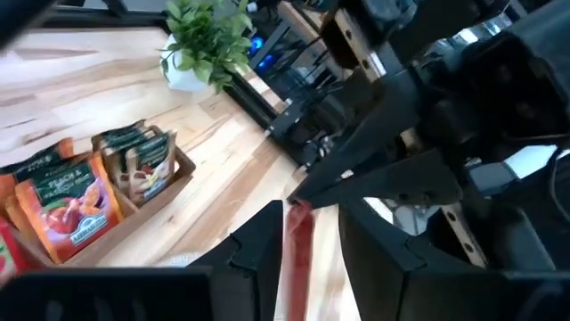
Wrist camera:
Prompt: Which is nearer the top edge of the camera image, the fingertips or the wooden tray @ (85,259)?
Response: The fingertips are closer to the top edge than the wooden tray @ (85,259).

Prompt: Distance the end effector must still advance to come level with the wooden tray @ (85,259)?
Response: That'd be 3.8 inches.

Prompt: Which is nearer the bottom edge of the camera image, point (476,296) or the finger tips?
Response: Point (476,296) is nearer the bottom of the camera image than the finger tips.

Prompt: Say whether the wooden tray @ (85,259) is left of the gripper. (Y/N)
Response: Y.

